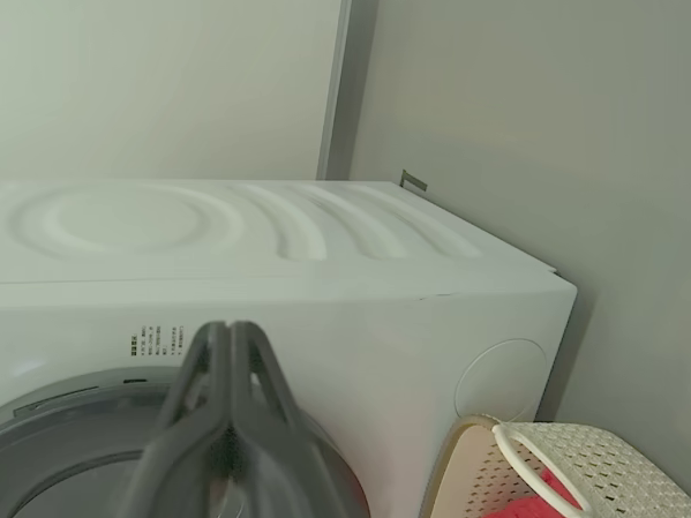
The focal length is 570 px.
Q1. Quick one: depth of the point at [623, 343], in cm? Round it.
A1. Approximately 52 centimeters.

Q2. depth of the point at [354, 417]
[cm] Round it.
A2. It's roughly 46 centimeters from the lens.

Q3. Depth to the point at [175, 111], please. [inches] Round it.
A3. 35 inches from the camera.

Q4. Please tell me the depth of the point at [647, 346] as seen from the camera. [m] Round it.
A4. I'd say 0.50 meters.

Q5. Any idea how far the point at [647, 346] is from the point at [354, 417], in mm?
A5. Approximately 232 millimeters.

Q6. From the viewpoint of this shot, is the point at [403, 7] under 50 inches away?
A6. Yes.

